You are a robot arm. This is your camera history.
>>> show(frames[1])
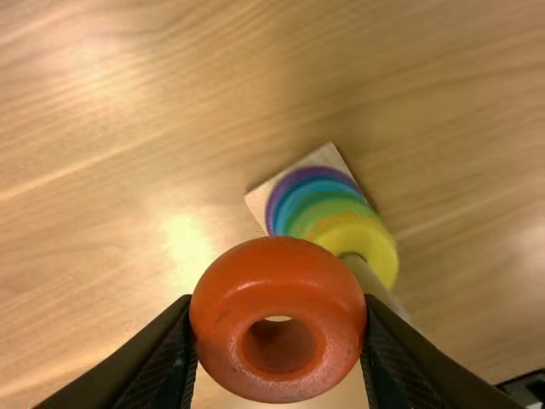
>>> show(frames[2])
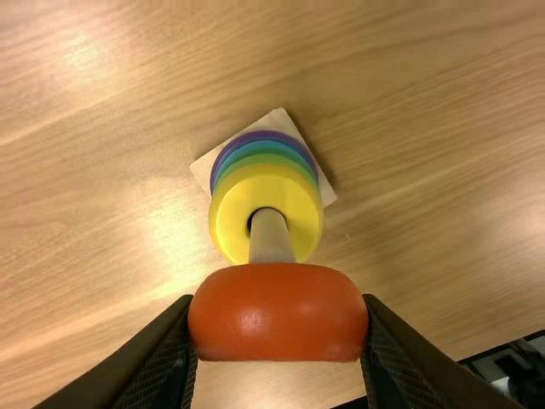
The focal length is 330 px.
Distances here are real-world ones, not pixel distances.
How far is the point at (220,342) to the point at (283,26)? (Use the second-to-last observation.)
0.253 metres
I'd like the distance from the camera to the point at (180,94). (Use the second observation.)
0.255 metres
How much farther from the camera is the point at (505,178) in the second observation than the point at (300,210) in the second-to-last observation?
0.096 metres
